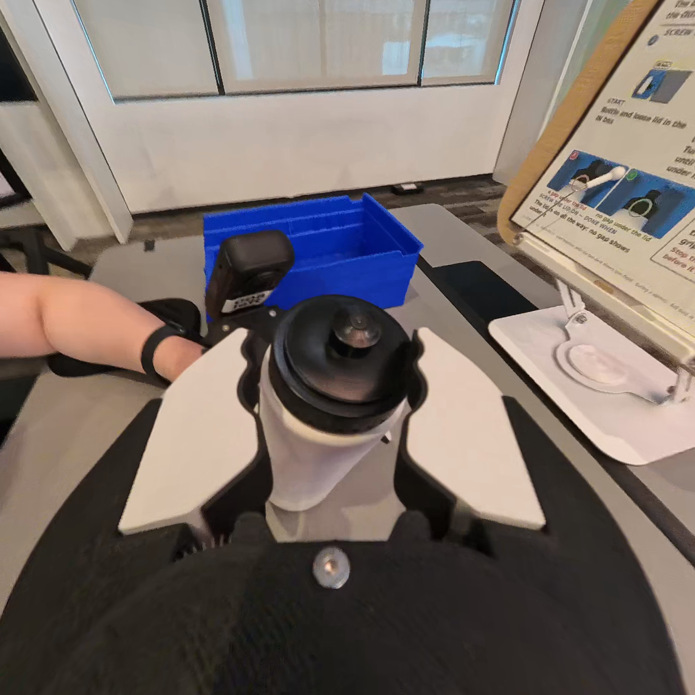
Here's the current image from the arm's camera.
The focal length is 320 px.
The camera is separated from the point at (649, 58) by two hundred seventy-four millimetres.
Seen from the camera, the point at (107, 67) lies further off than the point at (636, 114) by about one thousand six hundred seventy-two millimetres.
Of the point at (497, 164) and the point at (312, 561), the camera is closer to the point at (312, 561).
